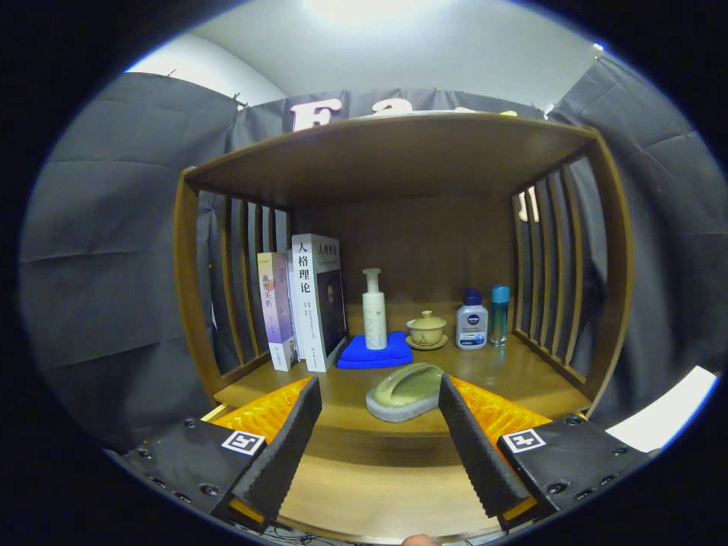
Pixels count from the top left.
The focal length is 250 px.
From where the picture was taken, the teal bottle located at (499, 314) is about 0.43 m away.
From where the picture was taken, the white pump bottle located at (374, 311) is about 0.46 m away.
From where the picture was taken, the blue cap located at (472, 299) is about 0.44 m away.
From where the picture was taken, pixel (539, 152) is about 0.24 m away.
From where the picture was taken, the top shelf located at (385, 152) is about 0.29 m away.
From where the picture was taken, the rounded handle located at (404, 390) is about 0.27 m away.
